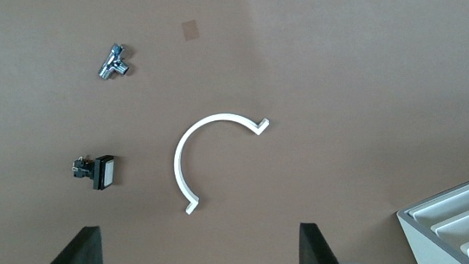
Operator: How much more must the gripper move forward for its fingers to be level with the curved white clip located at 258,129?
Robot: 37 centimeters.
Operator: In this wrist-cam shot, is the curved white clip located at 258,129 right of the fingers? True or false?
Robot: True.
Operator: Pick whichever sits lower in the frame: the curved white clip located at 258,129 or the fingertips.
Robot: The fingertips.
